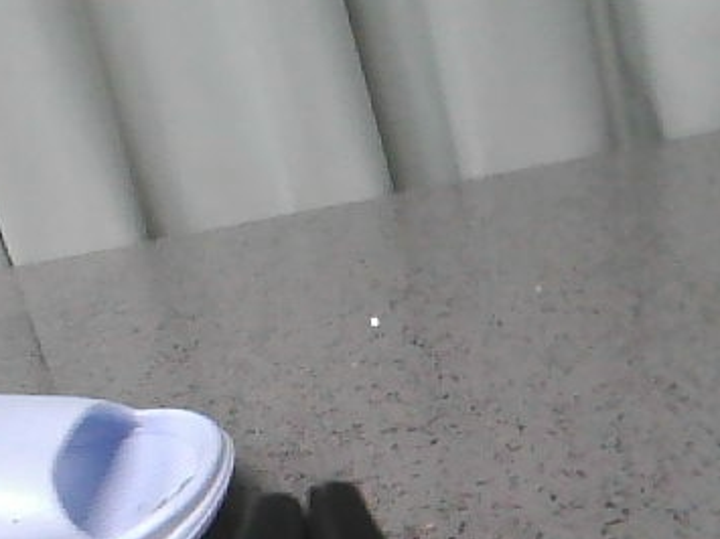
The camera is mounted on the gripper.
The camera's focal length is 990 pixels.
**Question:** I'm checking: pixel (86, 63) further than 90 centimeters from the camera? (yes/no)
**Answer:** No.

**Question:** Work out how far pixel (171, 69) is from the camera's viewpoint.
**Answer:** ~65 centimeters.

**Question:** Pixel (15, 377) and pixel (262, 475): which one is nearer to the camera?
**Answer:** Pixel (262, 475).

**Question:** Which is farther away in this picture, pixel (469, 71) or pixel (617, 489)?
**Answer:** Pixel (469, 71).

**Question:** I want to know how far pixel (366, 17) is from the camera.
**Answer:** ~63 centimeters.

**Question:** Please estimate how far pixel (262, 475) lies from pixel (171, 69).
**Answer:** ~38 centimeters.

